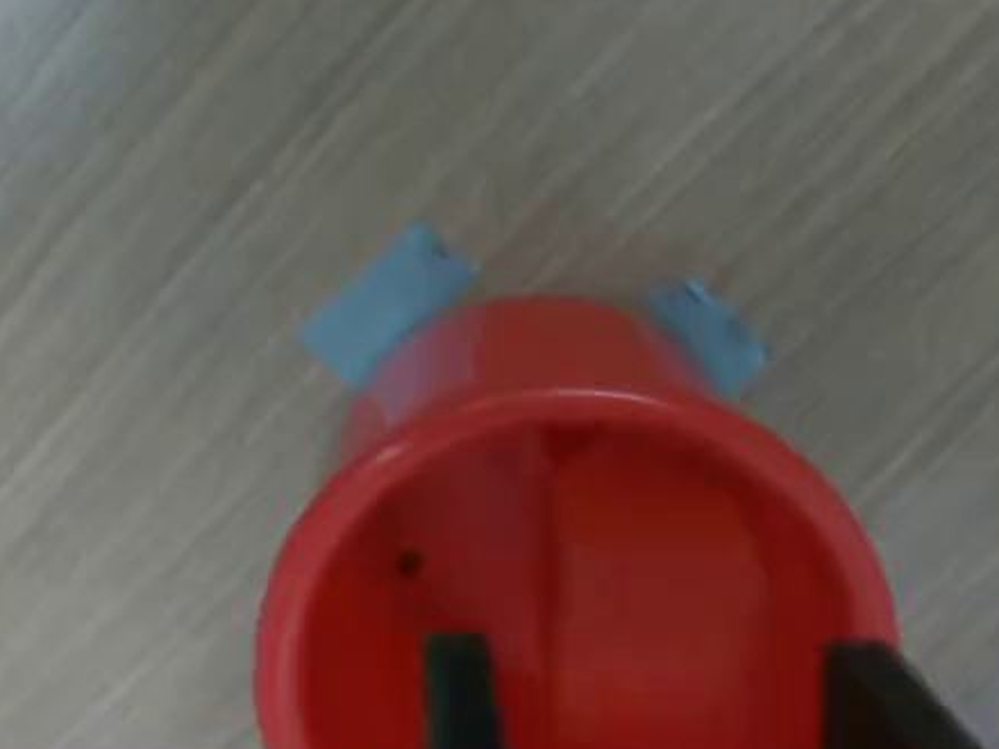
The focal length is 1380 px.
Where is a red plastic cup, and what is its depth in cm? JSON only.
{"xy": [546, 493], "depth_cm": 27.1}
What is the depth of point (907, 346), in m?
0.269
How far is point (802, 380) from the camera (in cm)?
27.1
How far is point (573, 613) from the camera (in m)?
0.271
